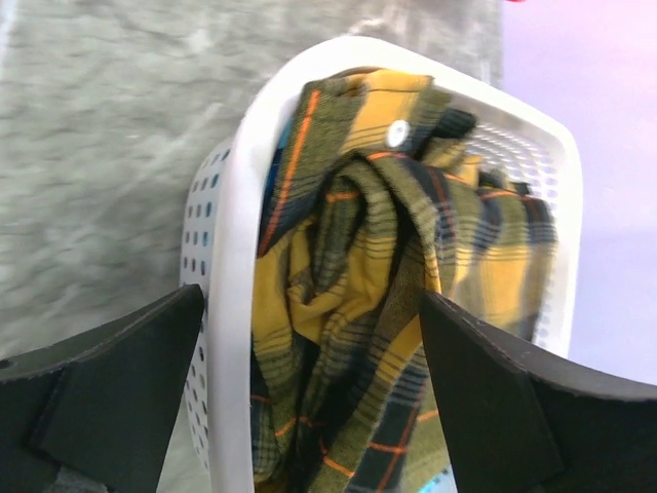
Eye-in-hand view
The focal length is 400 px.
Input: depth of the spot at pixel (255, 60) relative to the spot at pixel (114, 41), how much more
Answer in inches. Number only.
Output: 1.9
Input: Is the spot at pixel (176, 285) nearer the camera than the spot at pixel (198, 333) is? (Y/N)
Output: N
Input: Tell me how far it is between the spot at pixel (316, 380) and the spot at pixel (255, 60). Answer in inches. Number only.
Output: 6.5
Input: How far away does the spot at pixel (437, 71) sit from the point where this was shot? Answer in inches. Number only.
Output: 6.9
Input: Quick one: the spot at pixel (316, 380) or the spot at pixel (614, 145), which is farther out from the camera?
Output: spot at pixel (614, 145)
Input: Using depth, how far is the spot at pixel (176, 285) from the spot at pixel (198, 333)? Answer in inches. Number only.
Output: 2.2
